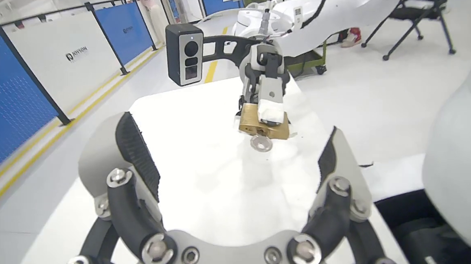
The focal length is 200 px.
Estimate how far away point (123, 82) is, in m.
2.89
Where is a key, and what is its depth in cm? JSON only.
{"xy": [261, 144], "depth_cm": 16.4}
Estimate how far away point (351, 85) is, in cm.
165.1
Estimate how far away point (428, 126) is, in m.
1.13
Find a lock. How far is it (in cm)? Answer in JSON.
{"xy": [248, 115], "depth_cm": 17.9}
